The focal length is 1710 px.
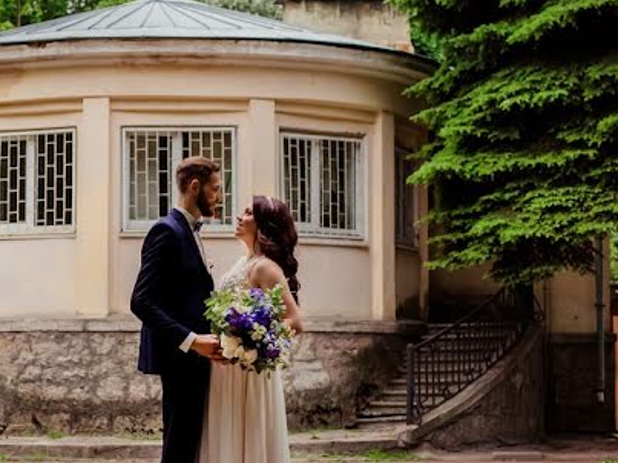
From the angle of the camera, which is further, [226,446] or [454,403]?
[454,403]

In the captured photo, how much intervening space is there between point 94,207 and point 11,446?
10.8 ft

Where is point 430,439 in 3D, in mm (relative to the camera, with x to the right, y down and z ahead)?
(1435, 2465, 20373)

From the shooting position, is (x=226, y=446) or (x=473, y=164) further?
(x=473, y=164)

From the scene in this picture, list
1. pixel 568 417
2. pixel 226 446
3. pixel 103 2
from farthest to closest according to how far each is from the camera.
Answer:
1. pixel 103 2
2. pixel 568 417
3. pixel 226 446

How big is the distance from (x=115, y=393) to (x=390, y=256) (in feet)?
14.0

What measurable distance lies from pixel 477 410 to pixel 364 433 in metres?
1.46

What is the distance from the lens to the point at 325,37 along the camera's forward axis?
22.2 m

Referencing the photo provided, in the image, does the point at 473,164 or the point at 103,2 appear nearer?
the point at 473,164

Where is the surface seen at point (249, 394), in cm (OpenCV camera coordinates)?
(-30, 82, 853)

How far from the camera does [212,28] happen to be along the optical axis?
23.3 metres

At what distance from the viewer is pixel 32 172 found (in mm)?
21492

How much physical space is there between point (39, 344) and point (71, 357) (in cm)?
47

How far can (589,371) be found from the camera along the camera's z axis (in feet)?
80.5

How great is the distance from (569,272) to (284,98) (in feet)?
17.8

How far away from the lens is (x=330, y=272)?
22.0 m

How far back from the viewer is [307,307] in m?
21.9

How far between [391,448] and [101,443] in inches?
133

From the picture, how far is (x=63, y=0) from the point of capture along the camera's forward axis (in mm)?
40980

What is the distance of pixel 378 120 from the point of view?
22.4 meters

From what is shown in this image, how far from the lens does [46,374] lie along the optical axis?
68.4 feet

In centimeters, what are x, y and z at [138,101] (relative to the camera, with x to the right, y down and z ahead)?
(-211, -161, 2112)

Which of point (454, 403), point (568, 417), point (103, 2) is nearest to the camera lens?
point (454, 403)
